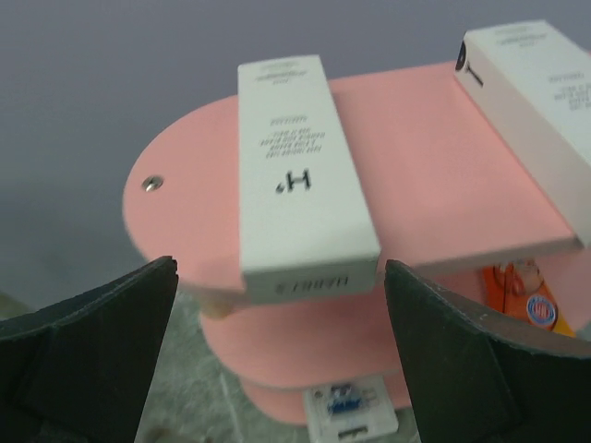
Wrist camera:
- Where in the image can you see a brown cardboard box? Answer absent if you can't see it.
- absent
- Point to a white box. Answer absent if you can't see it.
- [300, 176]
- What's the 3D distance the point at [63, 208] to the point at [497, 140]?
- 0.475 m
